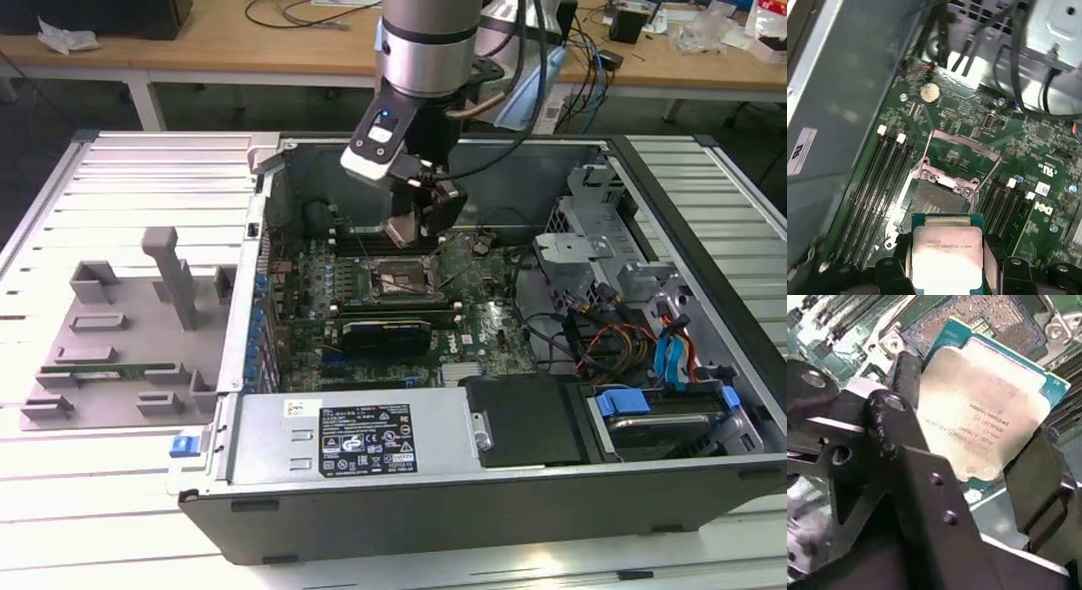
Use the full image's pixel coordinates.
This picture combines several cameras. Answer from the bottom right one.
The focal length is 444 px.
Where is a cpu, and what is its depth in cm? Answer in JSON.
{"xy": [990, 408], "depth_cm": 14.1}
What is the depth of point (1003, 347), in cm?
13.6
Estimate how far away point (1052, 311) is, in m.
0.228
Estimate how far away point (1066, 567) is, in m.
0.099
